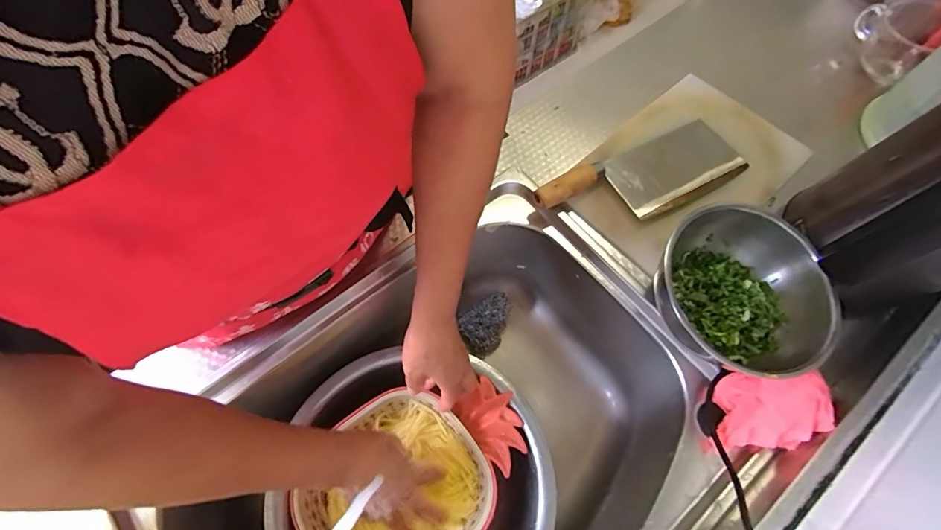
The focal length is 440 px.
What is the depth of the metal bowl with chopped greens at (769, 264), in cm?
44.4
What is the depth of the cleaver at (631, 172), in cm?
53.7
